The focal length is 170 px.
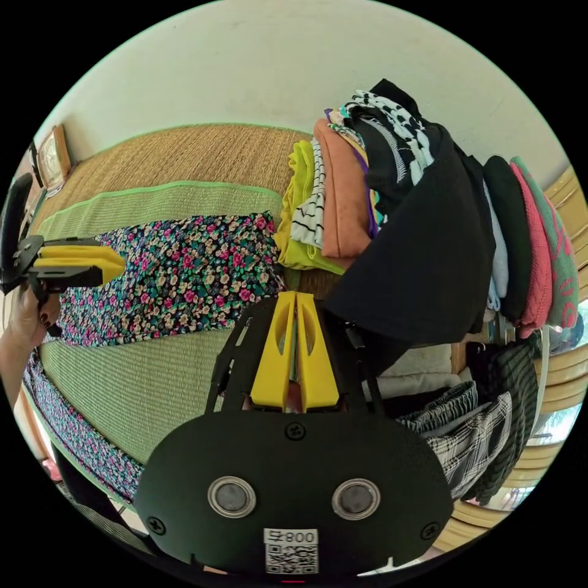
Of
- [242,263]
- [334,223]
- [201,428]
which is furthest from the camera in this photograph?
[242,263]

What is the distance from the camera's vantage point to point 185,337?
19.7 cm

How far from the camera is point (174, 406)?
174 millimetres

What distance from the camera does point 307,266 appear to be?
0.21 meters

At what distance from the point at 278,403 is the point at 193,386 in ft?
0.64

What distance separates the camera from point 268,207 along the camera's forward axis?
255 millimetres

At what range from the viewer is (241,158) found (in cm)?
26.8

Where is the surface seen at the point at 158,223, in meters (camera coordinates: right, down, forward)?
(-0.217, -0.121, 0.207)

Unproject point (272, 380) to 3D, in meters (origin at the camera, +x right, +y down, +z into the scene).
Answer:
(-0.009, 0.032, 0.066)

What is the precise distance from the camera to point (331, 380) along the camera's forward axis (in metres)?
0.07

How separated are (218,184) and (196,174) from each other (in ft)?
0.20

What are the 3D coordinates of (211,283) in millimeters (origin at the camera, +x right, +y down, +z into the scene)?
(-111, -22, 211)

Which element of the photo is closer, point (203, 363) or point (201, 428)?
point (201, 428)

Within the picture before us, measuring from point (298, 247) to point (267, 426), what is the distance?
172 mm

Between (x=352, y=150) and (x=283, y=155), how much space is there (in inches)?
7.63

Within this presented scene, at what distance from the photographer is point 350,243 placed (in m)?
0.15

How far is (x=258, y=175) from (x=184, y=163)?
0.17 meters

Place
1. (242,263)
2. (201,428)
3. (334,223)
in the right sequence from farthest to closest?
(242,263) > (334,223) > (201,428)

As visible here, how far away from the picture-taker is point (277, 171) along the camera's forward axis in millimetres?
276

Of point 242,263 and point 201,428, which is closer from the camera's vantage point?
point 201,428

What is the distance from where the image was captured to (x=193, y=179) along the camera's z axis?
0.24m

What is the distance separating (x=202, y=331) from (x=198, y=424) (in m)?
0.18
